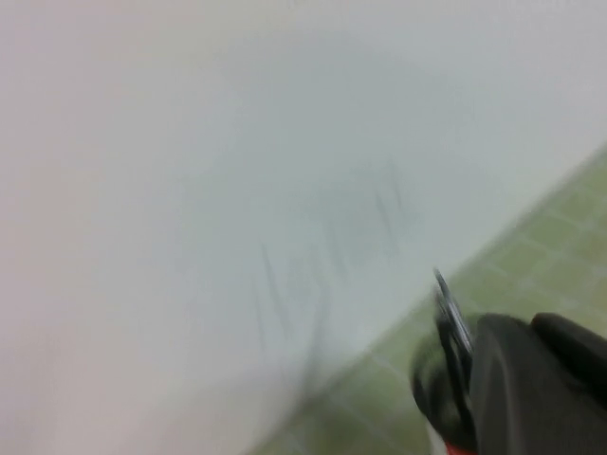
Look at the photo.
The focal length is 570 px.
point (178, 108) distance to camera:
277 mm.
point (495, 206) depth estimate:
530 mm.
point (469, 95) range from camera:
429 mm.
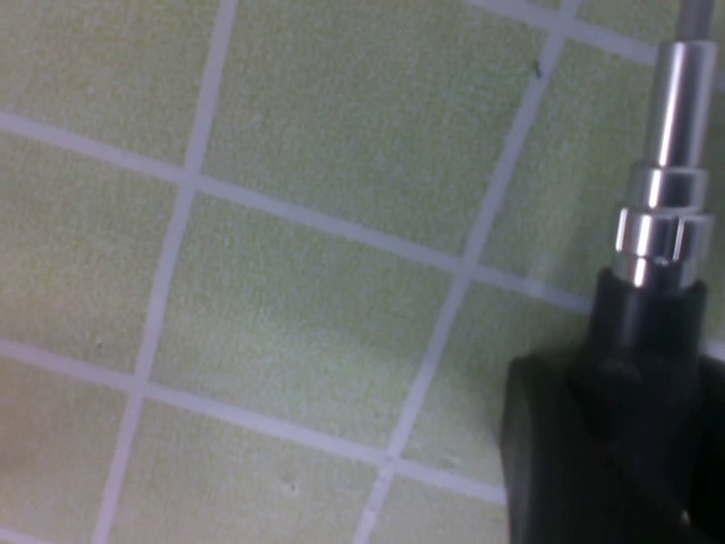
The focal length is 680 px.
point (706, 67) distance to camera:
105 mm.
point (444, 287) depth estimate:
118 mm.
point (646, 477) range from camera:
105 mm.
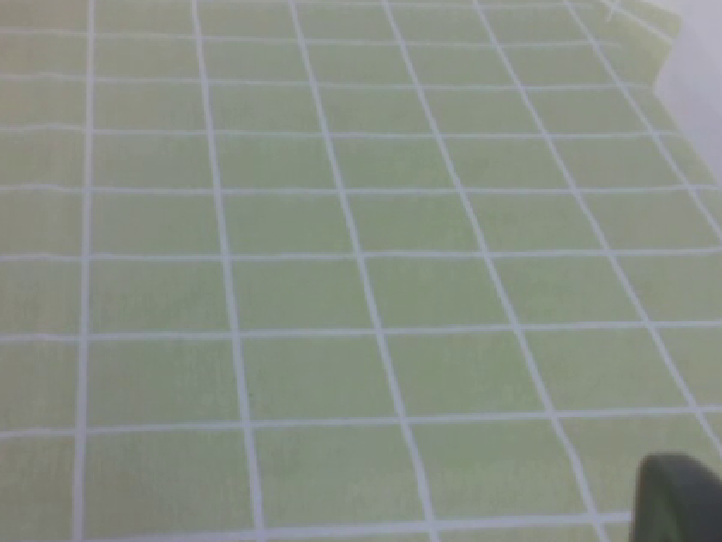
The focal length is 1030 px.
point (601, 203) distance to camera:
419 mm.
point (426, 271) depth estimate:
372 mm.
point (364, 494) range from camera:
290 mm.
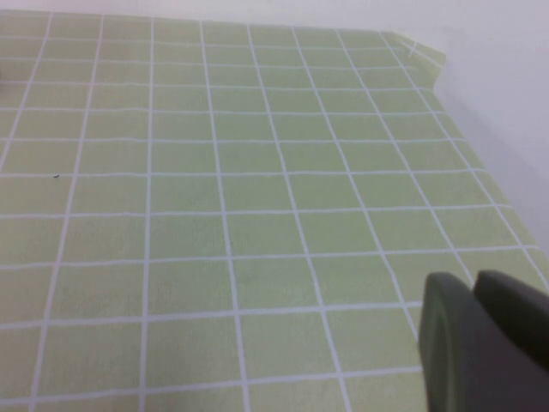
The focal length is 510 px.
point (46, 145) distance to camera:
368 mm.
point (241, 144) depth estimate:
393 mm.
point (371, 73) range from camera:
500 mm.
